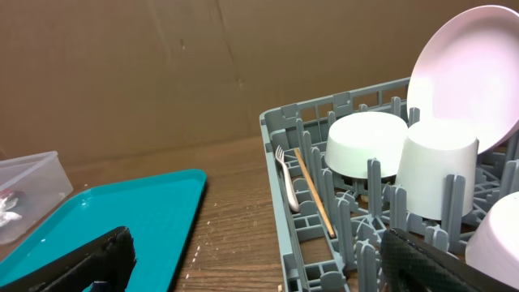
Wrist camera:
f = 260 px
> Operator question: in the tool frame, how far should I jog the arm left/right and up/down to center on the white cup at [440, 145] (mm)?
right: 171mm, down: 31mm
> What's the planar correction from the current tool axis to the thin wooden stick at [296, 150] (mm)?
right: 70mm, down: 142mm
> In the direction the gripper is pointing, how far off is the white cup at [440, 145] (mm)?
~151mm
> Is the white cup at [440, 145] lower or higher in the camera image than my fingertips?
higher
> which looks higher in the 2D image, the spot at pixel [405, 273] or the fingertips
the fingertips
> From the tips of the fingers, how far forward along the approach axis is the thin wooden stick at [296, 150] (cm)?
~37.1cm
